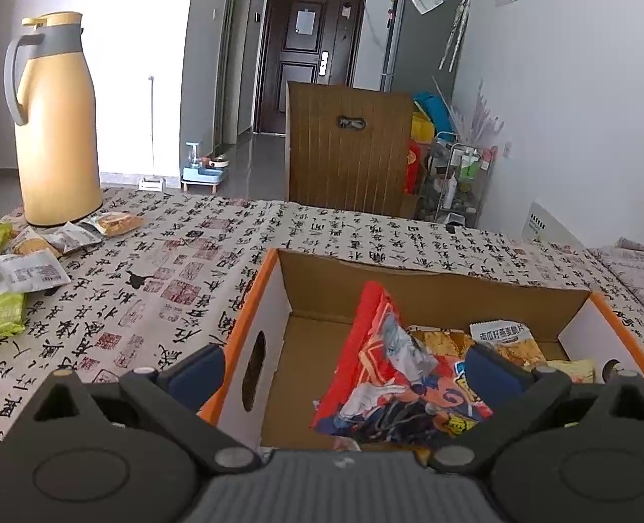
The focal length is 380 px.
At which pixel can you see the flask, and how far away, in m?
[54,120], 0.393 m

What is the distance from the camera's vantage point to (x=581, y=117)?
1.046m

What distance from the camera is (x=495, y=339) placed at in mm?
322

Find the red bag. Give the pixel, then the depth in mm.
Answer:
(394, 372), 183 mm

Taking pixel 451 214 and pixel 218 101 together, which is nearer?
pixel 451 214

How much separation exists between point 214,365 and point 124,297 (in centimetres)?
27.8

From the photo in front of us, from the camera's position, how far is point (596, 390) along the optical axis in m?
0.073

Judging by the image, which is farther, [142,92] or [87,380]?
[142,92]

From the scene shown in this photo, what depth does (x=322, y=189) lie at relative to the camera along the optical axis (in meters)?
1.104

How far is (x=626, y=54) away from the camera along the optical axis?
0.751m

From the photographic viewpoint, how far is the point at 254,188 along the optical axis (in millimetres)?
2730

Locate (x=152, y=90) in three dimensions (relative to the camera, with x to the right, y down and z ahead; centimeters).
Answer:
(-121.2, -119.0, 227.4)

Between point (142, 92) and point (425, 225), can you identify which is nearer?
point (425, 225)

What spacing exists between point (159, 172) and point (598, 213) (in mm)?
2697

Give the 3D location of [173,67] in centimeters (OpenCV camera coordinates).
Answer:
(-104.2, -132.3, 220.2)

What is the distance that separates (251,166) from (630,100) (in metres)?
2.868

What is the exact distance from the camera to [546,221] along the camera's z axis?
1278 mm

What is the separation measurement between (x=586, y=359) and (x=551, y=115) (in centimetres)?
137.6

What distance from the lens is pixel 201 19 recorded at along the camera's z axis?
7.451ft

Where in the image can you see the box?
(504,282)
